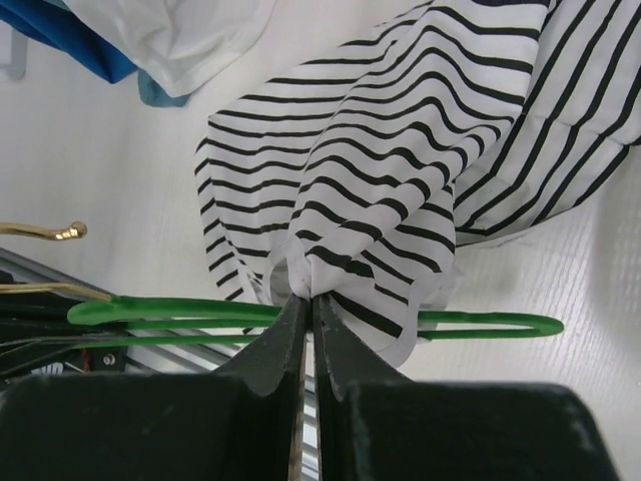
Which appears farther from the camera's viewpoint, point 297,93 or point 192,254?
point 192,254

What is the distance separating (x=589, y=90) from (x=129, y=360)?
0.53 m

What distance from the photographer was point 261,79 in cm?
38.5

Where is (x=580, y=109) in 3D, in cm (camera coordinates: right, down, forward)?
(17.6, -9.1, 26.3)

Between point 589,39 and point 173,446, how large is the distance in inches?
13.44

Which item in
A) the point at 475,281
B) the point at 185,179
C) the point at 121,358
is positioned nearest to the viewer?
the point at 475,281

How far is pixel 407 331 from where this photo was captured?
0.543 feet

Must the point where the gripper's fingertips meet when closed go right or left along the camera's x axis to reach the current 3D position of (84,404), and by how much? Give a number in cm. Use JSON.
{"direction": "left", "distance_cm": 1.6}

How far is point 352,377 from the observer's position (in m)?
0.07

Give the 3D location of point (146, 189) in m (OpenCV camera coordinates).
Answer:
(-0.200, -0.062, 0.450)

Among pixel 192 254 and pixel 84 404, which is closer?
pixel 84 404

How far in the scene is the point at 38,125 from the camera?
51.5cm

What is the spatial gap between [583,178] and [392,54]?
0.17 metres

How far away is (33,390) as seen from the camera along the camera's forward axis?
3.3 centimetres

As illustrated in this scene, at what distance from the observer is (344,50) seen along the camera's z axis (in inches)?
13.73

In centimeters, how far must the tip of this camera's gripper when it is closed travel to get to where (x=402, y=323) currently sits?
4.4

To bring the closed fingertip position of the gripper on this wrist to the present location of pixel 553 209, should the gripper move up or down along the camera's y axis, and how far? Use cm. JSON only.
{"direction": "up", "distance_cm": 4.5}

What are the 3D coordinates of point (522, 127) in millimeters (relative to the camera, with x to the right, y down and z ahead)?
(142, -81, 273)

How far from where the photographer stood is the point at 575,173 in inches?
10.71

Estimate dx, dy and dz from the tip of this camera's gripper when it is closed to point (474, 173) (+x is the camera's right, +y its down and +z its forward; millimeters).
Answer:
(115, -71, 135)

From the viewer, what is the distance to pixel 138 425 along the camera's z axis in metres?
0.03

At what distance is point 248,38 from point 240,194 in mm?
154

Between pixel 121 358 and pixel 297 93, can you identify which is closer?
pixel 297 93

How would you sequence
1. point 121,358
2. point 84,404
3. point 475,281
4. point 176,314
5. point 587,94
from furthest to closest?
point 121,358 → point 475,281 → point 587,94 → point 176,314 → point 84,404

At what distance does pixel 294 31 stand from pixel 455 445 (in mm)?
403

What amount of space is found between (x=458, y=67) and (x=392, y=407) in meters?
0.29

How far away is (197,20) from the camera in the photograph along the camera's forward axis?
1.226 ft
